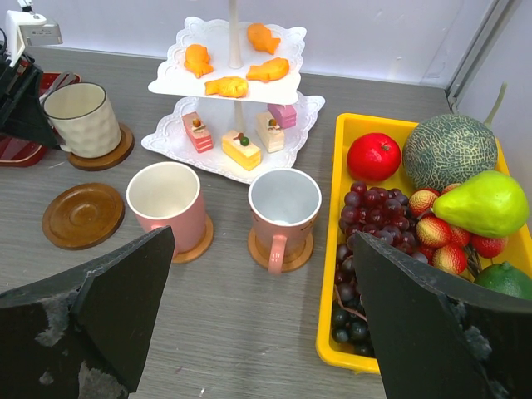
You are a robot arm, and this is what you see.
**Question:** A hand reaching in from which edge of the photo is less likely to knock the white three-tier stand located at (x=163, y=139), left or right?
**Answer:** Right.

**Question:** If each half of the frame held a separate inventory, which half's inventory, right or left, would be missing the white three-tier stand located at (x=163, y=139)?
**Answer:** Right.

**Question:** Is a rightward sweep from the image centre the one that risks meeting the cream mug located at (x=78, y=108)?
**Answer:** No.

